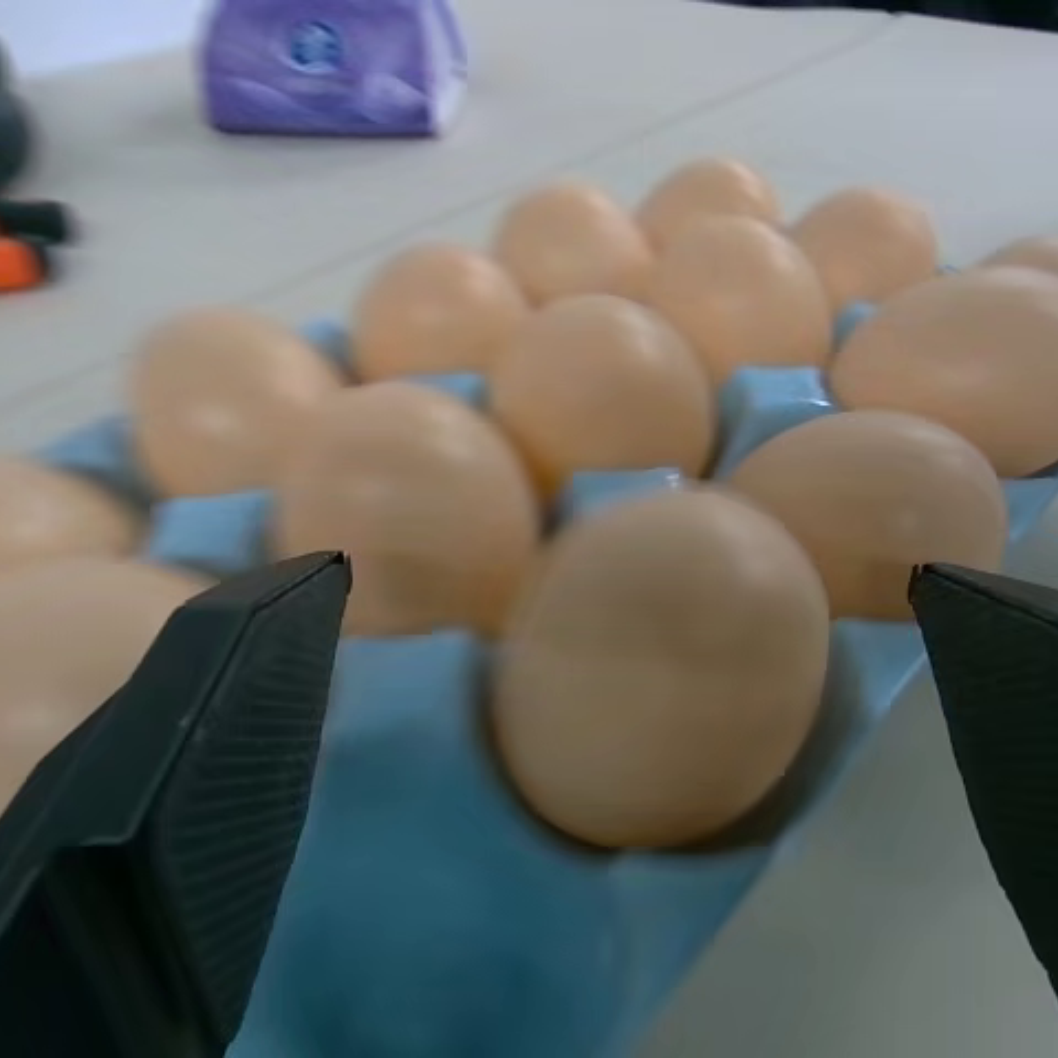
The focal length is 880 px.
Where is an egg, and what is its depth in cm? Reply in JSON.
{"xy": [657, 677], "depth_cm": 10.1}
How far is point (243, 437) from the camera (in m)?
0.154
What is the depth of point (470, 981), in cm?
9.5
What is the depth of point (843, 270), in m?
0.224
